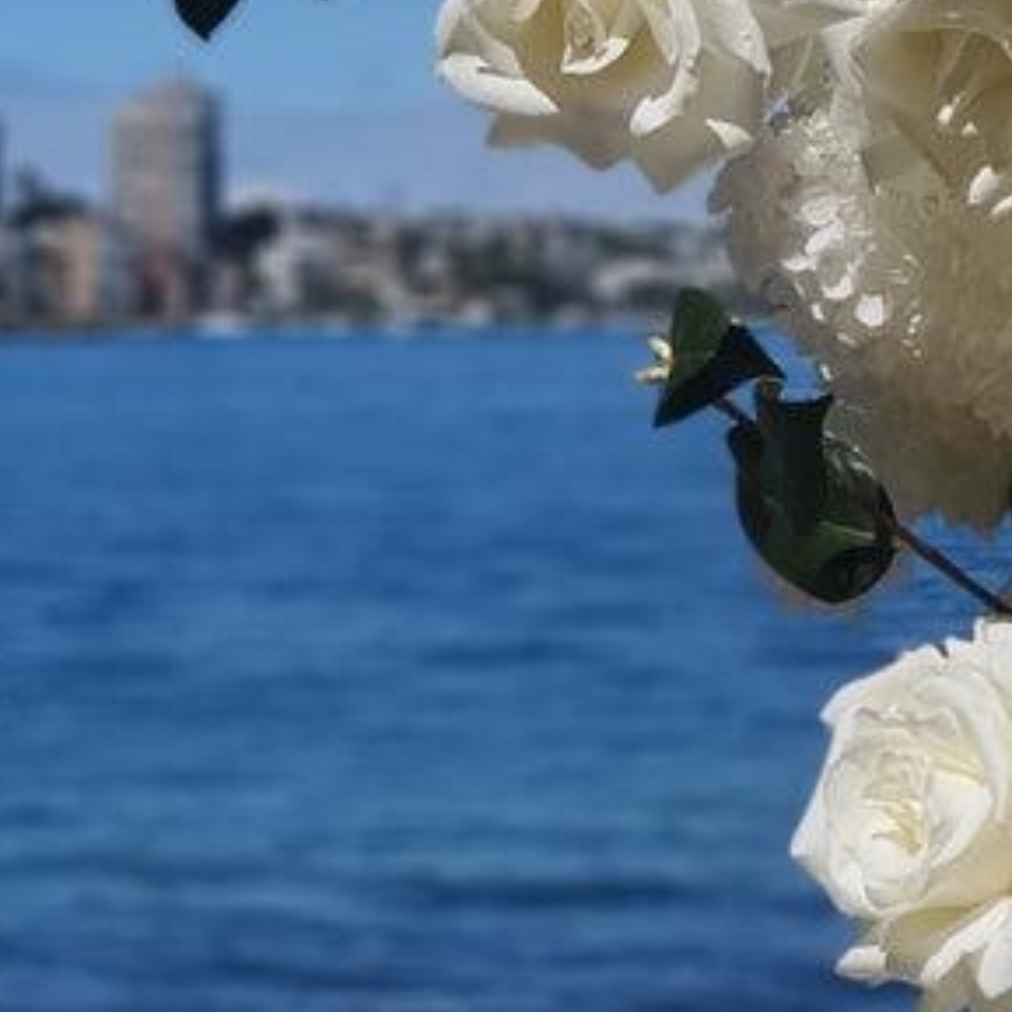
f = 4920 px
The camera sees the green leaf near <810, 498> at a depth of 1.26 metres.
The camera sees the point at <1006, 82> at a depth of 1.16 metres.
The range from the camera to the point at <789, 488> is 1.26 metres.
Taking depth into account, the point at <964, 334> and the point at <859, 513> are 0.08 metres apart.
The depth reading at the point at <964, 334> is 1.23 metres.
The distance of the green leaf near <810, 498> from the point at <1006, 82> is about 0.16 metres.
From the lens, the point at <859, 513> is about 1.28 metres away.
